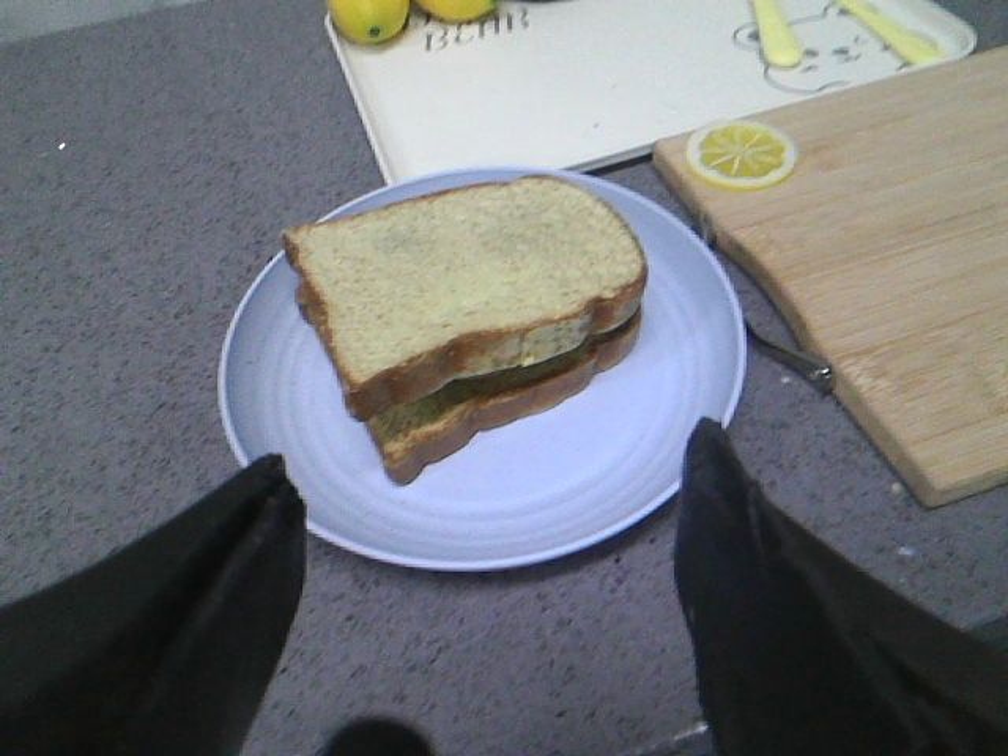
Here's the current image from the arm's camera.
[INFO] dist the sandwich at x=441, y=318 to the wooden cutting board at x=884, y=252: 213 mm
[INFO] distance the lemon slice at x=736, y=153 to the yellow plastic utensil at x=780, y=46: 131 mm
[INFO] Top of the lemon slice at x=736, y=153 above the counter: 21 mm
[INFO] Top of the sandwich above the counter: 65 mm
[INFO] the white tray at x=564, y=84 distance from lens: 502 mm
